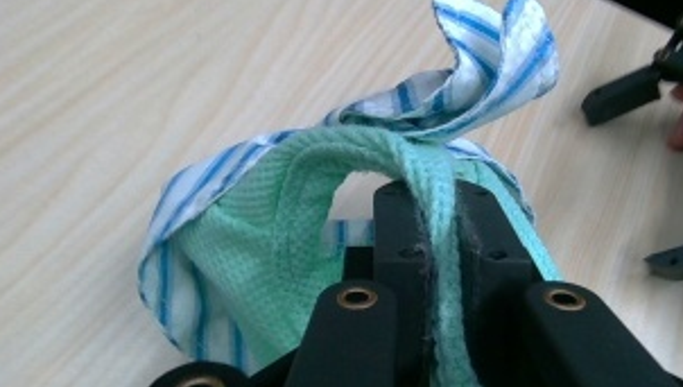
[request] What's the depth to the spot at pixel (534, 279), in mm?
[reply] approximately 77 mm
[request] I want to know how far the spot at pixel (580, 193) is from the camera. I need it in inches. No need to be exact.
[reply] approximately 10 in
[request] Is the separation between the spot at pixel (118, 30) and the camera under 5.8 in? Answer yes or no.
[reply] no
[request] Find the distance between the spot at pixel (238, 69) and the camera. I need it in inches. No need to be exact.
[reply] approximately 11 in
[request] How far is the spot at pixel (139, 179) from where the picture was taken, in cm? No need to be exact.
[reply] approximately 23 cm
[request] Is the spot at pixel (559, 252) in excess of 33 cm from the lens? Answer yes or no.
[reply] no
